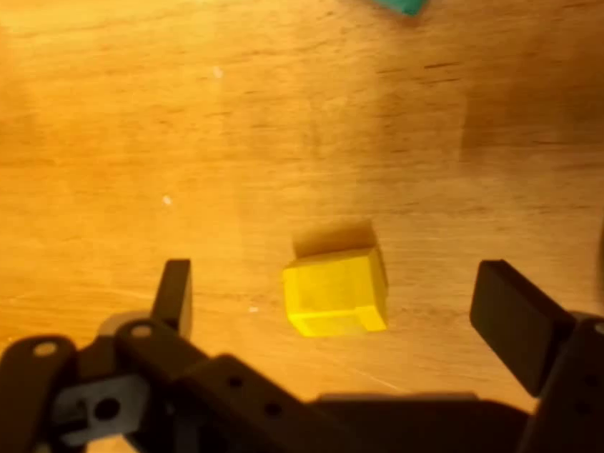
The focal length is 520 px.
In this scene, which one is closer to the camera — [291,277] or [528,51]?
[528,51]

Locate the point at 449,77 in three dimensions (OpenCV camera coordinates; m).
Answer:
(0.058, -0.059, 0.217)

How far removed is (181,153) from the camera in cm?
25.3

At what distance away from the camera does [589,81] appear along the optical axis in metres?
0.210

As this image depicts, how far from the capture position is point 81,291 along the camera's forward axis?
30.7 centimetres

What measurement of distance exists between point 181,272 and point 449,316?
0.167 meters

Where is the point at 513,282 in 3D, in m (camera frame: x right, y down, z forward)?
(0.056, 0.015, 0.147)

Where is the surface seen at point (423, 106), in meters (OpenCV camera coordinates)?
(0.049, -0.049, 0.224)

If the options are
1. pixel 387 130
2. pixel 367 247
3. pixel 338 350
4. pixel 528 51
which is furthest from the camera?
pixel 338 350

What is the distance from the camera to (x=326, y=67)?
22.3cm

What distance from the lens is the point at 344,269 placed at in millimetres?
236

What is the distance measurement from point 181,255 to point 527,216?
168 mm

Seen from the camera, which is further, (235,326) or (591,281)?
(235,326)

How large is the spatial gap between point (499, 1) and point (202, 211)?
0.156m

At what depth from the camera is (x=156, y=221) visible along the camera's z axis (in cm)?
27.3

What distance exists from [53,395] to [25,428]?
0.010 meters

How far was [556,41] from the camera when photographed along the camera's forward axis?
0.206 metres

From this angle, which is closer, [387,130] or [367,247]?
[387,130]

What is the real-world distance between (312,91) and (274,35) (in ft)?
0.092

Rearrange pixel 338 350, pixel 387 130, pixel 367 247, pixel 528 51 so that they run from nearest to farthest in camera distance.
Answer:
pixel 528 51, pixel 387 130, pixel 367 247, pixel 338 350

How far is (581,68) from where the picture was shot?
0.208 m

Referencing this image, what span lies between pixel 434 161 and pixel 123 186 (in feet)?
0.504

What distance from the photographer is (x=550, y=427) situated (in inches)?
3.20
